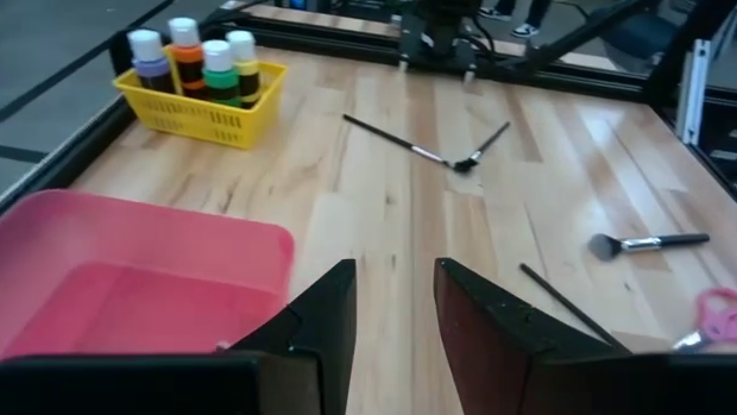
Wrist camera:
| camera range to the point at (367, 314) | 11.8in |
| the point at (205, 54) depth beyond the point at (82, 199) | 4.3in |
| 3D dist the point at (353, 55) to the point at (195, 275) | 17.9in |
